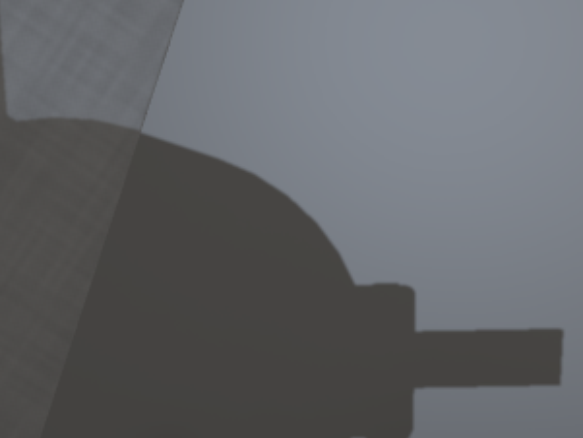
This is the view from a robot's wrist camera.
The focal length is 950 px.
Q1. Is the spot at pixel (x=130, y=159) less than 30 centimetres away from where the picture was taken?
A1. Yes.

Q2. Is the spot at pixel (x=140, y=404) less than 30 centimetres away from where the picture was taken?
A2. Yes.

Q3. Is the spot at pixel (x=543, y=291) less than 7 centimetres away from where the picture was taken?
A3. No.

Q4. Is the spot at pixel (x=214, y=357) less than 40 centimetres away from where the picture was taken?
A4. Yes.

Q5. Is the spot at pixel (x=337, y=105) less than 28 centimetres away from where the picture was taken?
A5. Yes.

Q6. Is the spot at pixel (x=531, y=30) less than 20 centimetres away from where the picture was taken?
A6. Yes.

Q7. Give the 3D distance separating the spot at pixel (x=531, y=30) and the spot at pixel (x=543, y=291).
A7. 4.6 centimetres.

